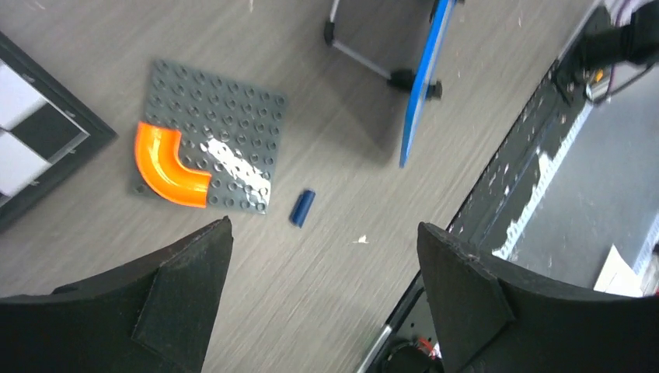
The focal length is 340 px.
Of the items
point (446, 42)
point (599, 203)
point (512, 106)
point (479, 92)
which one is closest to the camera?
point (446, 42)

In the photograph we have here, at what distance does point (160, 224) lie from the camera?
0.318 meters

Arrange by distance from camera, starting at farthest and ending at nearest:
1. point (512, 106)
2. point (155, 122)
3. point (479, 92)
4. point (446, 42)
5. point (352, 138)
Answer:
point (512, 106), point (479, 92), point (446, 42), point (352, 138), point (155, 122)

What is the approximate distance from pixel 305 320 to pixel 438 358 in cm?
16.6

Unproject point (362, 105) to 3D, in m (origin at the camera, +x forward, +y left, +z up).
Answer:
(0.406, -0.040, 0.101)

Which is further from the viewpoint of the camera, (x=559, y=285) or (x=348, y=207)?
(x=348, y=207)

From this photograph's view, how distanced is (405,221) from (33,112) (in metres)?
0.391

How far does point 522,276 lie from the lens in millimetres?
86

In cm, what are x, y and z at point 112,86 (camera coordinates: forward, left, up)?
(29.5, 19.3, 9.1)

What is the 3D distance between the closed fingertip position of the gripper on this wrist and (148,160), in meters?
0.208

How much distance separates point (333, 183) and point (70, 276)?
0.876 ft

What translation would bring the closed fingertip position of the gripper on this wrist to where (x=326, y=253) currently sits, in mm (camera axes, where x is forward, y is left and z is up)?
(246, 0, -59)

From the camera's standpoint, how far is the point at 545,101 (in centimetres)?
55.5

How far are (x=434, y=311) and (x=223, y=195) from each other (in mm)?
255

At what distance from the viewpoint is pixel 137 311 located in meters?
0.077

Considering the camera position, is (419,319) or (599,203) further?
(599,203)

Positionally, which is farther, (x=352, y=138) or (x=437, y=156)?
(x=437, y=156)

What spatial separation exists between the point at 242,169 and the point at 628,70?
779 mm

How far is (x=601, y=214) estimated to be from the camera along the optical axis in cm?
63.8

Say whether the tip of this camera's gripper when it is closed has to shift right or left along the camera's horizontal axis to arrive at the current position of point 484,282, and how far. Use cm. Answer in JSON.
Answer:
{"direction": "right", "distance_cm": 4.2}

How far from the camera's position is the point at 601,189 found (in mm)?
634

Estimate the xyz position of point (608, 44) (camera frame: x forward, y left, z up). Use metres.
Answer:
(0.538, -0.452, 0.233)

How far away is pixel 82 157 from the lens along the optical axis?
273 mm

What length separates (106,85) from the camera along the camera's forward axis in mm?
294

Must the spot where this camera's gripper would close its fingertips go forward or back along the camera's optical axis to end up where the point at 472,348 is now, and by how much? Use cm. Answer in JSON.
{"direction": "back", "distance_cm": 5.5}

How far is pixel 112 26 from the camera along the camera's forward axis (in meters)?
0.293

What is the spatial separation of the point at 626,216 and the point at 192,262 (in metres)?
0.869
